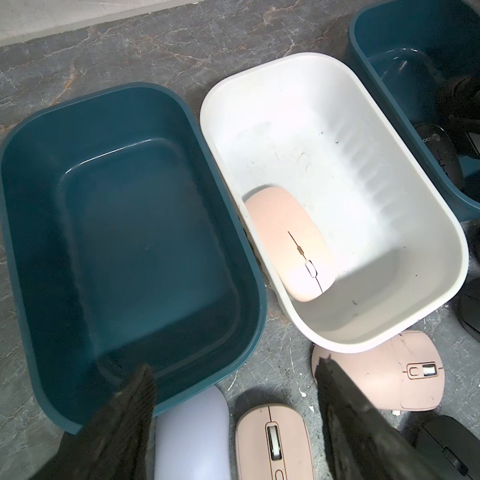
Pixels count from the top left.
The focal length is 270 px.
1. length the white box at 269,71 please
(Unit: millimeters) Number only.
246
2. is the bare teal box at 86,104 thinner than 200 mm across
yes
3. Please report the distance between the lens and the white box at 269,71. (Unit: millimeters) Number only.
264
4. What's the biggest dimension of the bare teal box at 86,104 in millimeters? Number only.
245
